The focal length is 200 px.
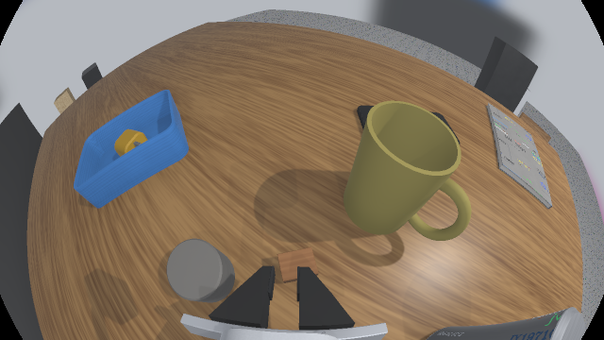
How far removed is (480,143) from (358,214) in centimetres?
27.9

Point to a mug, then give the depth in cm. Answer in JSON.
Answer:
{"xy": [400, 183], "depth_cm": 10.8}

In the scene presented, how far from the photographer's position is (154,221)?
0.17m

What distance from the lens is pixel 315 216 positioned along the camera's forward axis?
0.18 m

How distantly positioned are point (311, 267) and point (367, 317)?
63 millimetres

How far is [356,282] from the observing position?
0.14 m

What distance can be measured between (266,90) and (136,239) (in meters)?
0.28

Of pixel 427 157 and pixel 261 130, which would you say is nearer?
pixel 427 157

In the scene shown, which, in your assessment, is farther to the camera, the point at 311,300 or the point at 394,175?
the point at 394,175

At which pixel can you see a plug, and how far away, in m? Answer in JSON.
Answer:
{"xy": [128, 141], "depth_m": 0.192}

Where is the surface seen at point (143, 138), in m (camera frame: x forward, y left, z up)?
(0.213, 0.212, 0.042)

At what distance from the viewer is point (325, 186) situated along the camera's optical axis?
19.8 cm

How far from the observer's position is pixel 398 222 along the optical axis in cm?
14.4

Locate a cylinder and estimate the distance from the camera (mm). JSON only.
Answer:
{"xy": [200, 271], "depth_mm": 116}

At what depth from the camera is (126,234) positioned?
6.14 inches

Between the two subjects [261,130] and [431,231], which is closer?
[431,231]

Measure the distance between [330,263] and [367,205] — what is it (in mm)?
56

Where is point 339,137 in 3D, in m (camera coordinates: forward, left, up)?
(0.240, -0.045, 0.039)

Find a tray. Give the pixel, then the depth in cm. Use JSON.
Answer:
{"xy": [137, 160], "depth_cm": 17.8}

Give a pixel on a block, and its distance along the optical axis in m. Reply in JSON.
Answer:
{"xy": [294, 261], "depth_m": 0.139}

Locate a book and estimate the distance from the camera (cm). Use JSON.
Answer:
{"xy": [518, 155], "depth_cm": 21.9}

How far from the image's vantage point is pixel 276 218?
17.7cm

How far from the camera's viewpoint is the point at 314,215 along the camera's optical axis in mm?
179
